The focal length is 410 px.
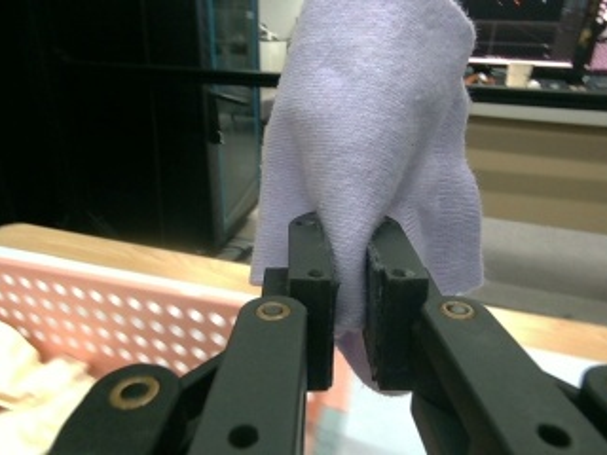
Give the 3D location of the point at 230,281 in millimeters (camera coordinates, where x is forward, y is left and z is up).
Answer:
(449, 79, -59)

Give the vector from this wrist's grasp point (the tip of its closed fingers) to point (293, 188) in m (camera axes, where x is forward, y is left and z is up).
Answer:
(0.002, 0.013, 0.017)

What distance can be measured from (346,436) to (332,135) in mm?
226

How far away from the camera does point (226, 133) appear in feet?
5.133

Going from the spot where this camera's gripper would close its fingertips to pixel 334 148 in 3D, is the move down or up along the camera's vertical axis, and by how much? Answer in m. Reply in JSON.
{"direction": "up", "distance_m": 0.025}

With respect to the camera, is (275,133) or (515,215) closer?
(275,133)

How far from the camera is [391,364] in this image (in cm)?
8.0

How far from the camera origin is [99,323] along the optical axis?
288 millimetres

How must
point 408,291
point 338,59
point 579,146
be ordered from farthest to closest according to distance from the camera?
point 579,146 > point 338,59 > point 408,291

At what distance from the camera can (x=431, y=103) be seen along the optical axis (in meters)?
0.098

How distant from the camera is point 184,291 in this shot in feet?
0.863

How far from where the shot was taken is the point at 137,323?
0.279 metres

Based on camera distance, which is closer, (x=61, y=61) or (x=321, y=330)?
(x=321, y=330)

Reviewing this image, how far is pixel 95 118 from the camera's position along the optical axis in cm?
129.7

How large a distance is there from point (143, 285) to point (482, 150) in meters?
1.287

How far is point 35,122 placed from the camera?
1.206 metres

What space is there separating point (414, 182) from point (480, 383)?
6.7 centimetres

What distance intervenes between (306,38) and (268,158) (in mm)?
33

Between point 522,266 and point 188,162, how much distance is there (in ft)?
4.713

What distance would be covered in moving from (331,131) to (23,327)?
0.319 metres

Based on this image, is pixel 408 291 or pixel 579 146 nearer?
pixel 408 291

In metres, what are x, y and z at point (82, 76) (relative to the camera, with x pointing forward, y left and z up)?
(1.244, 0.666, 0.456)

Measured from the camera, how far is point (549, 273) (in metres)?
1.710

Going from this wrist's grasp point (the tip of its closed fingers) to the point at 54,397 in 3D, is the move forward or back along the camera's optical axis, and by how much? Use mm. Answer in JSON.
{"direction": "forward", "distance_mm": 130}

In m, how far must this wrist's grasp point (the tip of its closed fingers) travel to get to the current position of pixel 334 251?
0.017

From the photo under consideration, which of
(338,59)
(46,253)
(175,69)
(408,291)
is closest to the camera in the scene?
(408,291)

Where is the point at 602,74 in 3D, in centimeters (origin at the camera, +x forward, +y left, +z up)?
(140.6, -103.7, 53.1)
